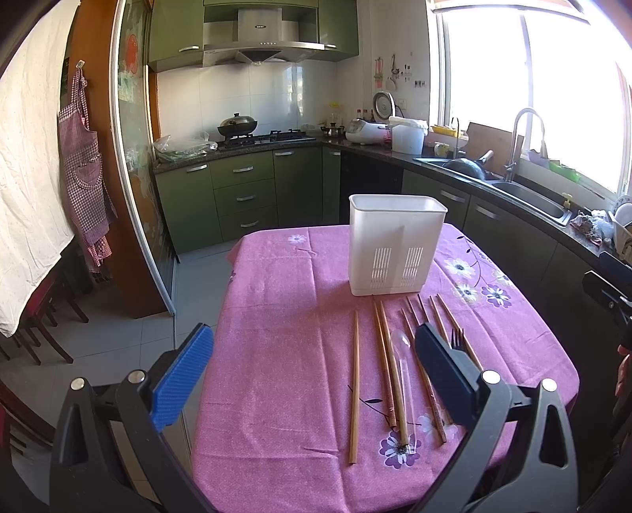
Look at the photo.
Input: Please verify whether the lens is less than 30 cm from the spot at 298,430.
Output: Yep.
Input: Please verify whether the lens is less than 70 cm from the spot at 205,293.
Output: Nope.
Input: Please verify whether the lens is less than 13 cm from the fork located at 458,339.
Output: Nope.
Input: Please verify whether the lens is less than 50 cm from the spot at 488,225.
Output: Nope.
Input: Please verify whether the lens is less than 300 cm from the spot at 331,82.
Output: Yep.
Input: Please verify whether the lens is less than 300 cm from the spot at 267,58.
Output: Yep.
